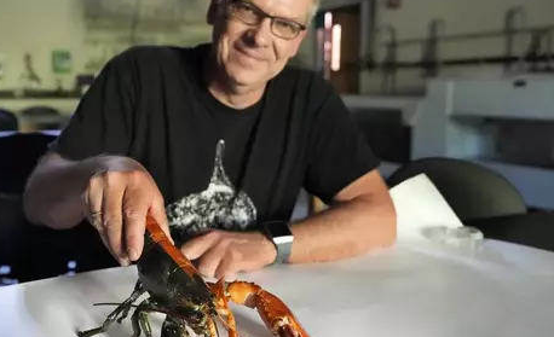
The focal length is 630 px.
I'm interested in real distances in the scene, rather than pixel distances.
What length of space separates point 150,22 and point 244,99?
488 cm

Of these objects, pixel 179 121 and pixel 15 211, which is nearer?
pixel 179 121

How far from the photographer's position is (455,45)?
4.56m

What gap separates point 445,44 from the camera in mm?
4643

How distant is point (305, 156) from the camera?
1364 millimetres

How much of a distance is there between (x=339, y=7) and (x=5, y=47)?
9.61 feet

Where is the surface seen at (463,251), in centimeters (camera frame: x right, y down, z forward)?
(32, 15, 111)

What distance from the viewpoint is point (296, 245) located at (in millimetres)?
1025

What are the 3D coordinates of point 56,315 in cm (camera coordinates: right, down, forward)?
(-27, 18, 75)

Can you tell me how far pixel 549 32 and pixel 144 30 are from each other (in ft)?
11.5

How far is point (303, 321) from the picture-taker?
0.77 m

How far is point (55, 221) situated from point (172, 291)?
457 mm

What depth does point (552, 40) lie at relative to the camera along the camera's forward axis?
12.9 feet

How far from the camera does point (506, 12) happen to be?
4.19 metres

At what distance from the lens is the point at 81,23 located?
5534mm

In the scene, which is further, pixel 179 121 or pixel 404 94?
pixel 404 94

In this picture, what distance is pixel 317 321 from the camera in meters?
0.77

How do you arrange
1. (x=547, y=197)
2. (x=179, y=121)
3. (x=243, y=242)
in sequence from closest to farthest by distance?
1. (x=243, y=242)
2. (x=179, y=121)
3. (x=547, y=197)

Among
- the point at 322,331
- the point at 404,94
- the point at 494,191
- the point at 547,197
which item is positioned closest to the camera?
the point at 322,331

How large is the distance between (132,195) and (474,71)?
13.2 ft

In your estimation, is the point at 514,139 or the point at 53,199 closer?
the point at 53,199

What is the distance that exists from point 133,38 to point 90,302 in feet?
17.4

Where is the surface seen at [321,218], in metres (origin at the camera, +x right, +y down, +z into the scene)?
(0.08, 0.09, 1.14)
